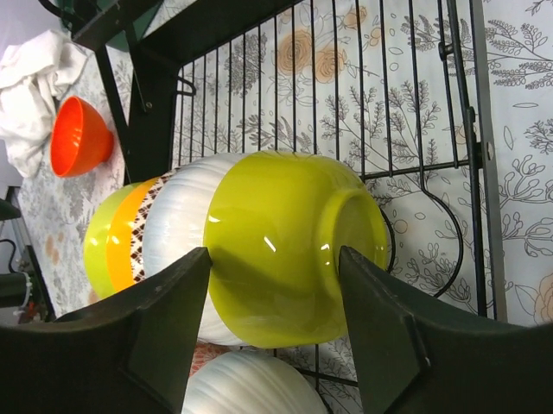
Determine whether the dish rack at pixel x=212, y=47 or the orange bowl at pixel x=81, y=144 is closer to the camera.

dish rack

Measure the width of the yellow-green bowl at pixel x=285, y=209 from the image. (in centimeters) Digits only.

8.7

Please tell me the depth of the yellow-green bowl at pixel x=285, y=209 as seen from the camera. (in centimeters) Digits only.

13.6

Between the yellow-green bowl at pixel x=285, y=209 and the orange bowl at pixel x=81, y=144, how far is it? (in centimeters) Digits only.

39.5

